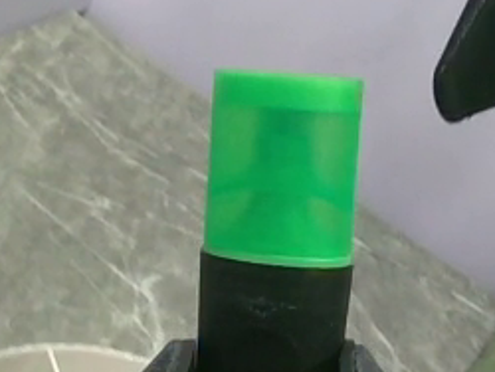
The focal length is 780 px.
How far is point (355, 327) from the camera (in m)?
0.532
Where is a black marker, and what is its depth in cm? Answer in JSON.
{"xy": [282, 129], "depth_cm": 12.2}
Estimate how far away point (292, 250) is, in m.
0.126
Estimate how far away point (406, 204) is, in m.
0.694
